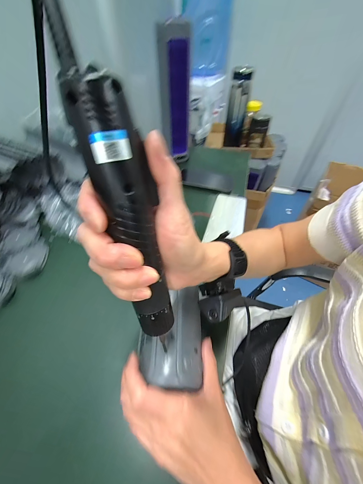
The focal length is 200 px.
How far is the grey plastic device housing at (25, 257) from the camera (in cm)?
39.0
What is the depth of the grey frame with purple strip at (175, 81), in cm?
53.1
